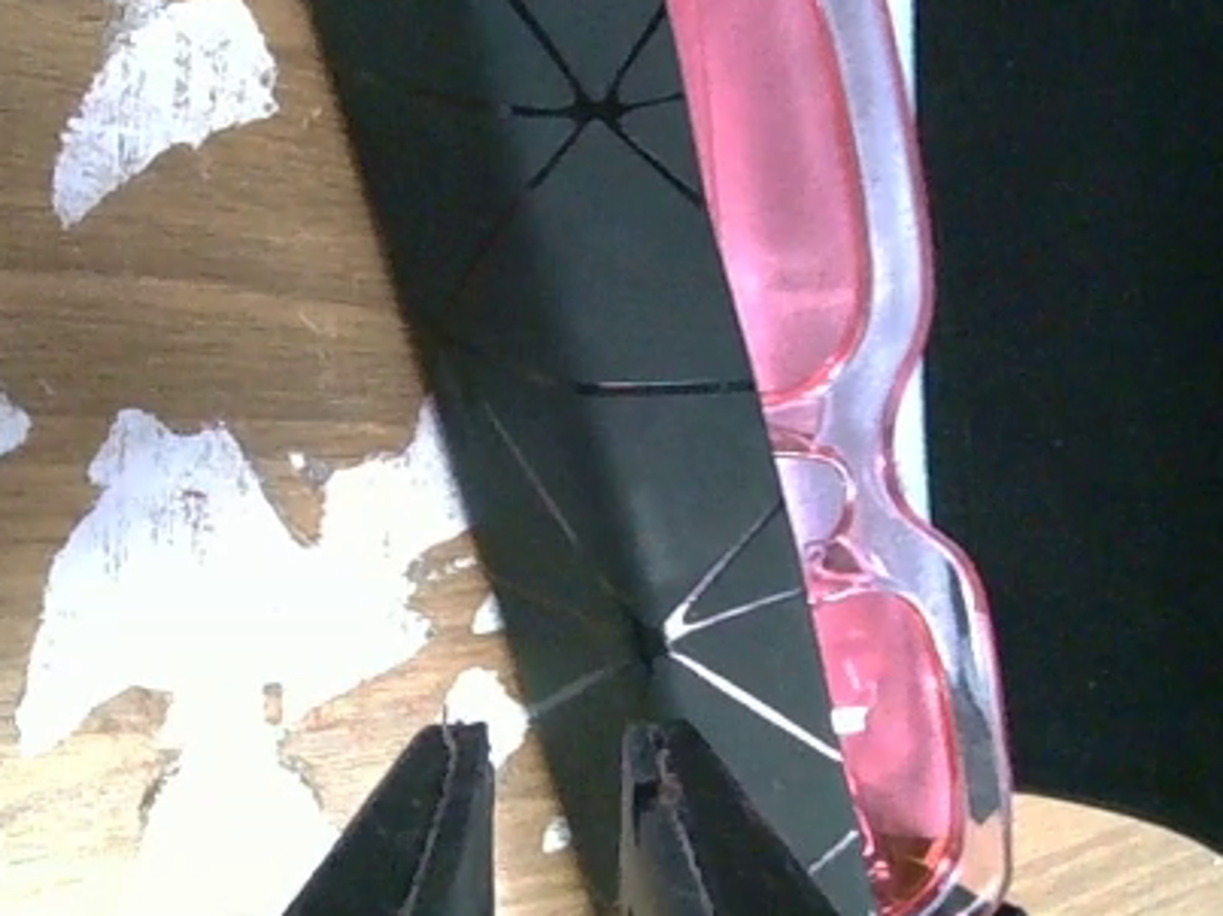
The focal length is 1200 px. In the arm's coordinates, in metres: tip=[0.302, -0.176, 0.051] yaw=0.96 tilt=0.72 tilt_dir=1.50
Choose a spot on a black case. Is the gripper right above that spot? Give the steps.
Black case: at (1124, 359)
Going straight down, the gripper lands at: (324, 662)
Offset right in the picture ~ 0.086 m
Offset up in the picture ~ 0.029 m
Picture right, in the arm's axes = (cos(yaw), sin(yaw)) = (cos(0.96), sin(0.96)) = (0.574, 0.819)
Picture up, in the arm's axes = (-sin(yaw), cos(yaw)) = (-0.819, 0.574)
Move = offset right * picture right + offset up * picture up = 0.086 * (0.574, 0.819) + 0.029 * (-0.819, 0.574) = (0.026, 0.087) m
Goal = tip + move = (0.302, -0.176) + (0.026, 0.087) = (0.328, -0.089) m
Length of the move = sqrt(0.026**2 + 0.087**2) = 0.091 m
Lined up (within 0.02 m)? 0.091 >= 0.02, so no
